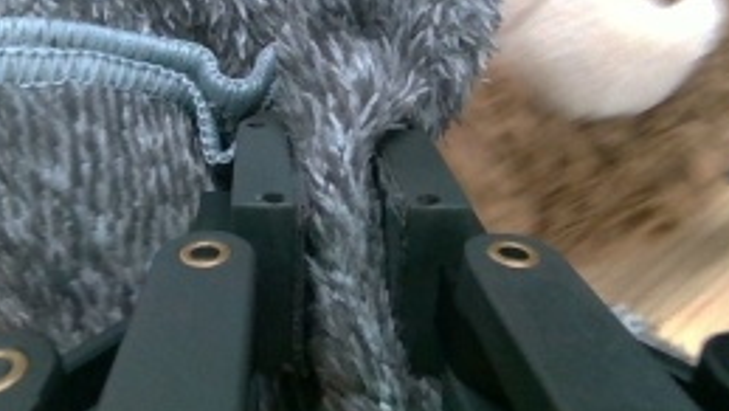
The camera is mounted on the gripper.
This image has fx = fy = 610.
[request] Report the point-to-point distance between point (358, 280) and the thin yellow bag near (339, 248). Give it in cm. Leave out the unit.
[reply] not in the image
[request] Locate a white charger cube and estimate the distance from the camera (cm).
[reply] not in the image
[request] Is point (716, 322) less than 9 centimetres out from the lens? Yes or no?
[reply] no
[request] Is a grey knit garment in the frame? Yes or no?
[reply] yes
